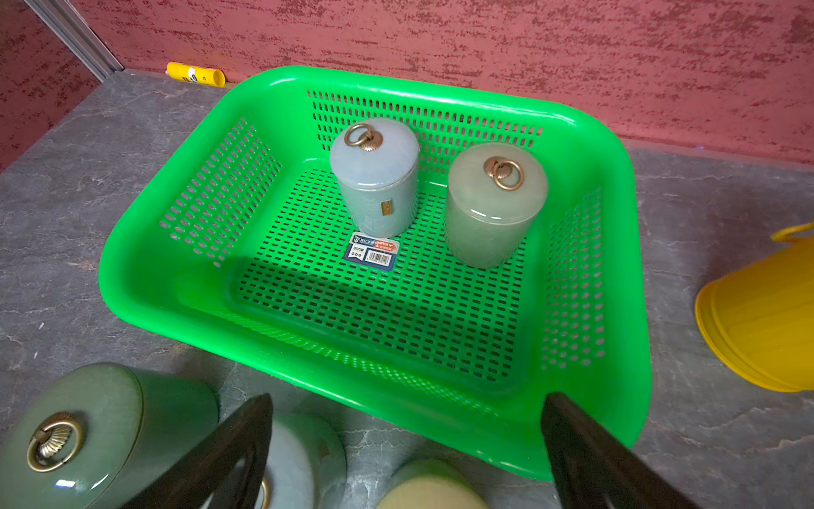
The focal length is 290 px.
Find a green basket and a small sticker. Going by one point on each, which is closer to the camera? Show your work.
Green basket: at (442, 345), depth ≈ 26.2 cm
Small sticker: at (371, 251), depth ≈ 30.6 cm
Comparison: 26.2 < 30.6
Closer: green basket
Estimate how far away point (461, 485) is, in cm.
14.9
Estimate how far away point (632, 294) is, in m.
0.18
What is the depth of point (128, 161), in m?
0.40
